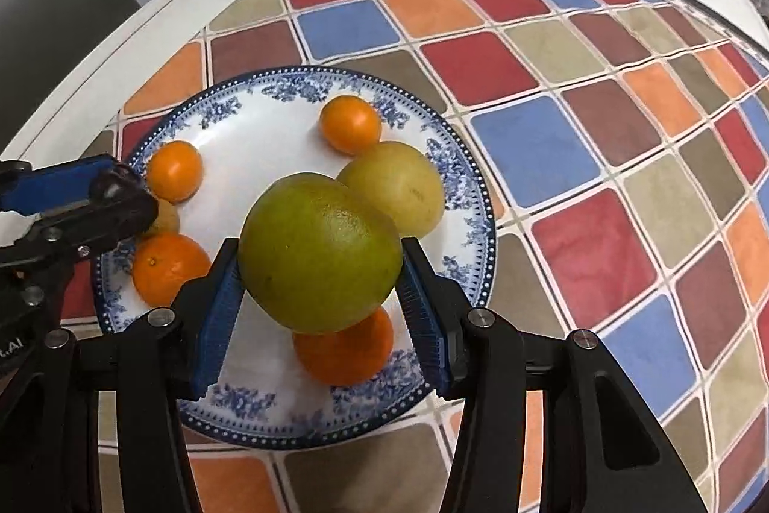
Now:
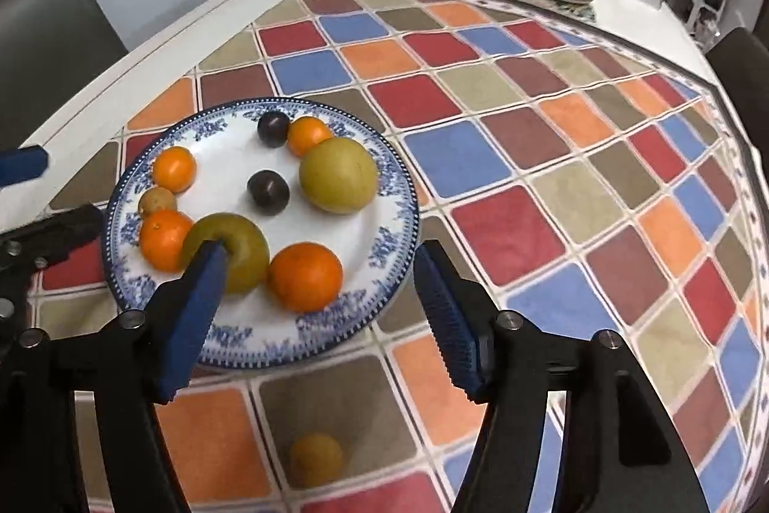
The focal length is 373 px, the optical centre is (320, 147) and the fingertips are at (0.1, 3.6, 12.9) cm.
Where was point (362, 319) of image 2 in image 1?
[417, 388]
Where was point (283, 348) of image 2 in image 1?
[314, 422]
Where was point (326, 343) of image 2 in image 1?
[369, 420]
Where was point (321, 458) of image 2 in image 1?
out of view
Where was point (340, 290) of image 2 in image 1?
[391, 349]
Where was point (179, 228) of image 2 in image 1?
[180, 262]
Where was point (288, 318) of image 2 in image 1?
[321, 386]
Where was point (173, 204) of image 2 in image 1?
[174, 218]
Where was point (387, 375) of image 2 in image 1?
[439, 445]
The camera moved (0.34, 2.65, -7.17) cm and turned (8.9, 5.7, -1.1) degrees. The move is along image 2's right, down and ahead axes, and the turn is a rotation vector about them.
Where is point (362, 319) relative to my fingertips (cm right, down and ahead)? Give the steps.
Same point in image 1: (417, 388)
Lens distortion: too large to triangulate
Estimated depth ≈ 18.4 cm
Right of the camera ≈ 2.3 cm
Down from the camera ≈ 9.2 cm
From the fingertips = (right, down, depth) - fingertips = (2.3, 9.2, 18.4) - (0.1, 3.6, 12.9) = (2.2, 5.6, 5.5) cm
If I closed now, would that point be between the fingertips? no
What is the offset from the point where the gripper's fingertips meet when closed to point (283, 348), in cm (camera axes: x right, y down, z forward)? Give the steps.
Same point in image 1: (314, 422)
Lens distortion: too large to triangulate
Estimated depth ≈ 17.5 cm
Right of the camera ≈ -1.9 cm
Down from the camera ≈ 10.6 cm
From the fingertips = (right, down, depth) - fingertips = (-1.9, 10.6, 17.5) - (0.1, 3.6, 12.9) = (-2.0, 7.0, 4.6) cm
If I closed now, would that point be between the fingertips? no
